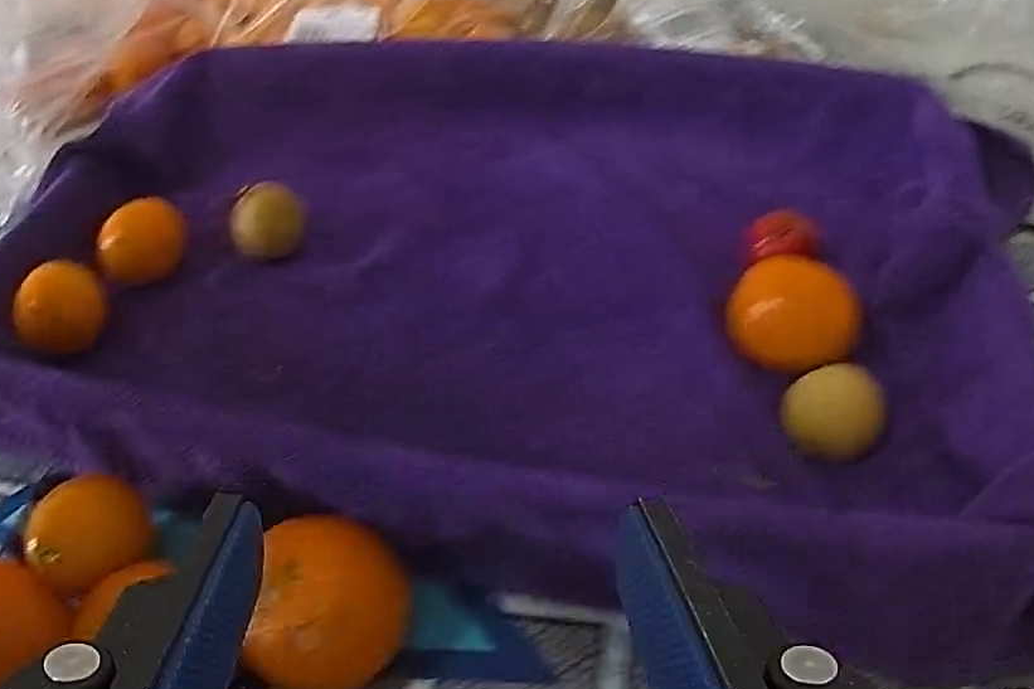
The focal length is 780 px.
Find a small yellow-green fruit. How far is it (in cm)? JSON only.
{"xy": [265, 216], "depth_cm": 26.1}
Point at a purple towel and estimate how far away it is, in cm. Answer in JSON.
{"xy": [485, 161], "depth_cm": 30.0}
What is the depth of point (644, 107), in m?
0.295
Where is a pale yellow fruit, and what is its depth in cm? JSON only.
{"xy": [834, 412], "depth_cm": 17.4}
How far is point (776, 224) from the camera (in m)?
0.225
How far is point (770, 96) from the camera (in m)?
0.275
